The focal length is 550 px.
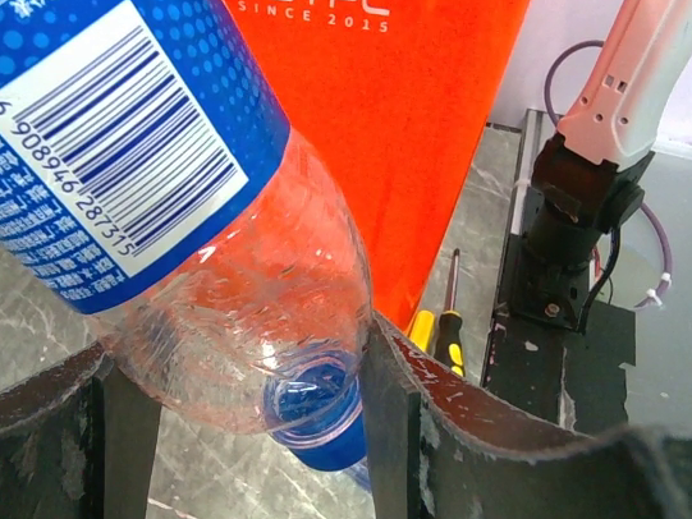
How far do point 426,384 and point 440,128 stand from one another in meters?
0.228

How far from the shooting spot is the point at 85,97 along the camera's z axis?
70 millimetres

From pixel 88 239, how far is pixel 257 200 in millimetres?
28

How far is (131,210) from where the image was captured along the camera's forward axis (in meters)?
0.079

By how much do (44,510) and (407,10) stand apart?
0.805ft

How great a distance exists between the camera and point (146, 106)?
0.244ft

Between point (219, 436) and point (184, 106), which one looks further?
point (219, 436)

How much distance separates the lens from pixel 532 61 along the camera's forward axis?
75.7 cm

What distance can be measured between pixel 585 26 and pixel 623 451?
784 millimetres

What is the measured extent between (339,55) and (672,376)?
42.2cm

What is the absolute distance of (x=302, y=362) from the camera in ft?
0.353

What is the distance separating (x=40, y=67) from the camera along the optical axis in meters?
0.065

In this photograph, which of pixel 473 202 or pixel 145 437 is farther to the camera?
pixel 473 202

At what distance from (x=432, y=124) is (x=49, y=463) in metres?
0.263

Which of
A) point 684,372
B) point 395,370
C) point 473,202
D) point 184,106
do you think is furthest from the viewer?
point 473,202

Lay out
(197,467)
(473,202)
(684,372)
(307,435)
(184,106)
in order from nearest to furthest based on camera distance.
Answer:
(184,106), (307,435), (197,467), (684,372), (473,202)

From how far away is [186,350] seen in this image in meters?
0.097

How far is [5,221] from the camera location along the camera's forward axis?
0.076 m

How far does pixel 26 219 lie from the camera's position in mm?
76

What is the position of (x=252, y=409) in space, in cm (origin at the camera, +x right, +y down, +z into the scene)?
(-1.9, 3.0, 10.8)

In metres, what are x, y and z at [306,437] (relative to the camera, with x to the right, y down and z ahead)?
(-0.011, 0.046, 0.143)

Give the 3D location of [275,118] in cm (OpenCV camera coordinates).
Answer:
(-1.3, -2.5, 9.7)

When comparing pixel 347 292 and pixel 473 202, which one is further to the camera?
pixel 473 202
